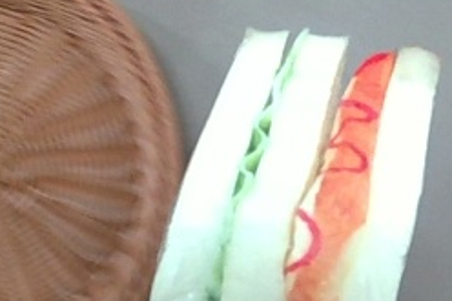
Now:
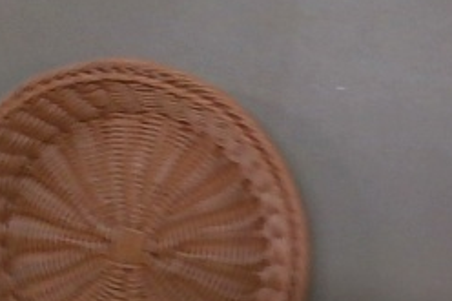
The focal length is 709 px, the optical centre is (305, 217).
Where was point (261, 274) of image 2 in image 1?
[123, 236]
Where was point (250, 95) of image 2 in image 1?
[160, 23]
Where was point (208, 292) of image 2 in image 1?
[57, 243]
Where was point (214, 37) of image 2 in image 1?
out of view
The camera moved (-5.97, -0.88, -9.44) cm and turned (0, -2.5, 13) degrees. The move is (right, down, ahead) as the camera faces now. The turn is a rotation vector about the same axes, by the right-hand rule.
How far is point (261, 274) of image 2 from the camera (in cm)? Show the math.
Same point in image 1: (123, 236)
Lens distortion: small
Without the rotation = (123, 236) rotated by (0, 2.5, -13) degrees = (164, 272)
Disparity in x = 164 - 261 = -97 px
Pixels from centre = 164 - 305 = -141 px
Depth = (focal length · move right - pixels from centre · move ahead) / disparity = (709 · (-5.97) - (-141) · (-9.44)) / (-97) = (-4232.73 - 1331.04) / (-97) = -5563.77 / (-97) = 57.4 cm
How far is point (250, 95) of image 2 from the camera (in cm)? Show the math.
Same point in image 1: (160, 23)
Lens distortion: small
Without the rotation = (160, 23) rotated by (0, 2.5, -13) degrees = (152, 59)
Disparity in x = 152 - 250 = -98 px
Pixels from centre = 152 - 305 = -153 px
Depth = (focal length · move right - pixels from centre · move ahead) / disparity = (709 · (-5.97) - (-153) · (-9.44)) / (-98) = (-4232.73 - 1444.32) / (-98) = -5677.05 / (-98) = 57.9 cm
